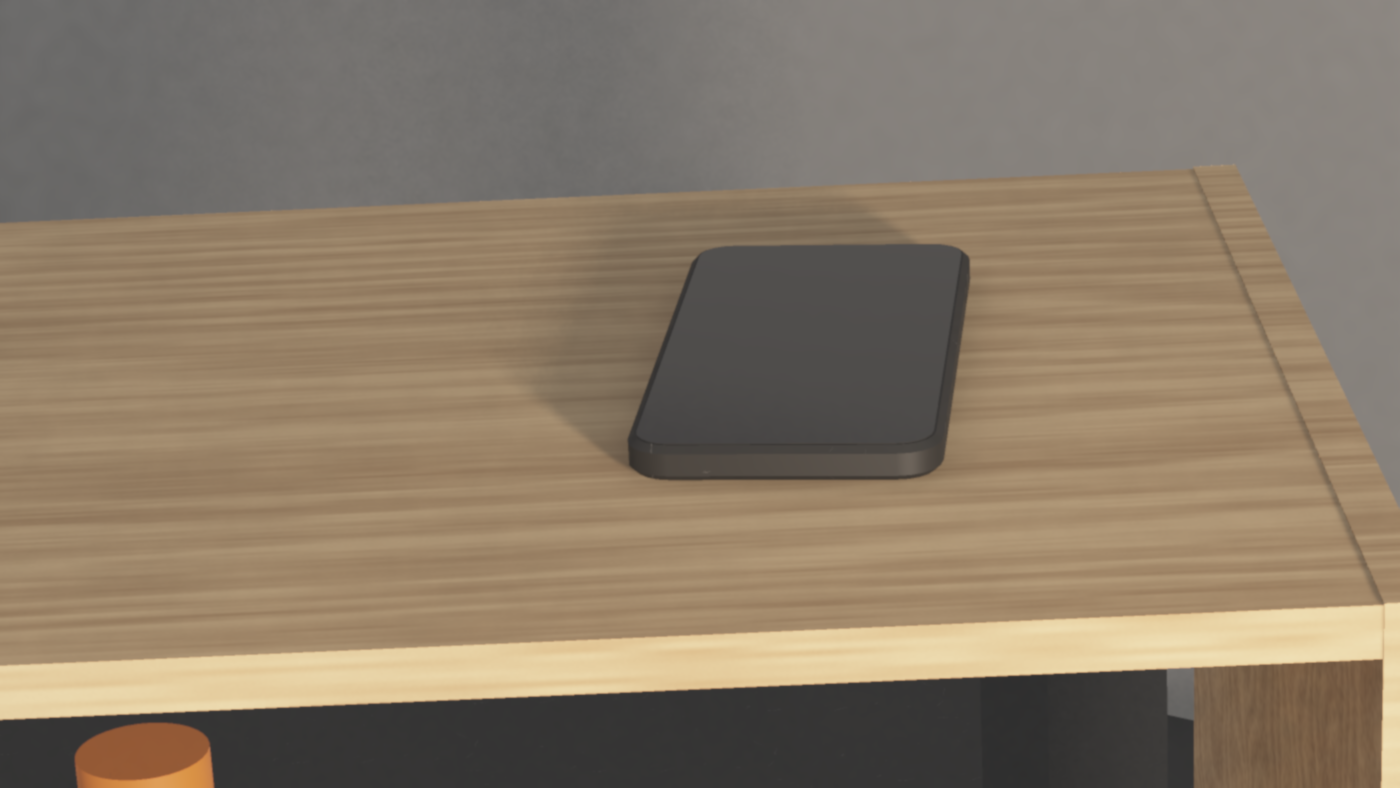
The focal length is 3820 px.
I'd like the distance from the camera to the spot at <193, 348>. In this image, the depth of the spot at <193, 348> is roughly 912 millimeters.
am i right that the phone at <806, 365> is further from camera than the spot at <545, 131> no
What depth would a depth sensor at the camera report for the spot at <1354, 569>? In camera coordinates, the spot at <1354, 569> has a depth of 753 millimeters.
